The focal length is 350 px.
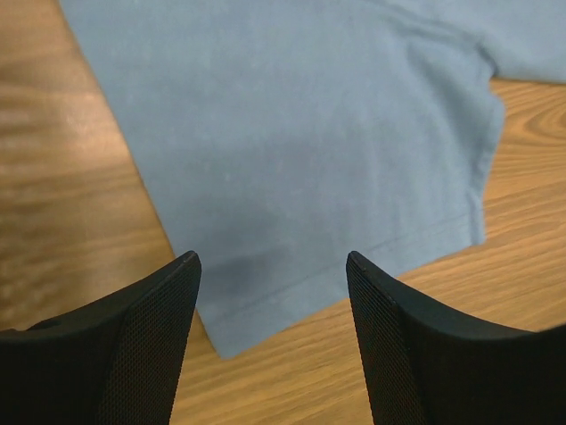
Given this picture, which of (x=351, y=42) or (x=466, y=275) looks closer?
(x=351, y=42)

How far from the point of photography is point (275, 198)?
0.19 metres

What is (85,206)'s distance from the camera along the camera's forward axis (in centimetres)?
16.8

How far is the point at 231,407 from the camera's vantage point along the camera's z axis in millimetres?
205

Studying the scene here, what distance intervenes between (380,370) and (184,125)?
13.9 cm

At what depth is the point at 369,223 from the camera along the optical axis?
0.688ft

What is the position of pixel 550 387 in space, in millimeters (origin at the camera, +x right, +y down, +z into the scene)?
(31, 20, 39)

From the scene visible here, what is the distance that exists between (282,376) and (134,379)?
14.1cm

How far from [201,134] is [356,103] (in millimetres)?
86

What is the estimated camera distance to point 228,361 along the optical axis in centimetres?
20.0

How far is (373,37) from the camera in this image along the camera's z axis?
0.624ft

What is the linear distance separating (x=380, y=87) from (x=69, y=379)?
192 mm

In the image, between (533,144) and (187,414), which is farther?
(533,144)

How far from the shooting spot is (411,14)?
19.3cm

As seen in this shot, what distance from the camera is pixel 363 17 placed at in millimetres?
187

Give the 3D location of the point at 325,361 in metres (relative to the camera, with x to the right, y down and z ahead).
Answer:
(0.027, 0.093, 0.217)

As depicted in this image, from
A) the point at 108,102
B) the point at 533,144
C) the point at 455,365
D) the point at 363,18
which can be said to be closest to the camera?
the point at 455,365

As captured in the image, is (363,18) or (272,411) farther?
(272,411)

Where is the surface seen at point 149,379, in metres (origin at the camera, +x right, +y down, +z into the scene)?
(-0.037, 0.047, 0.096)

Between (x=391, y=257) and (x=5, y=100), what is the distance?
0.704 feet

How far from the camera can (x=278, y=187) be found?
19.2 cm

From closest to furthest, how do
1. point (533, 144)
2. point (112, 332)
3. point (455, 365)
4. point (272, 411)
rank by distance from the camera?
point (455, 365), point (112, 332), point (272, 411), point (533, 144)
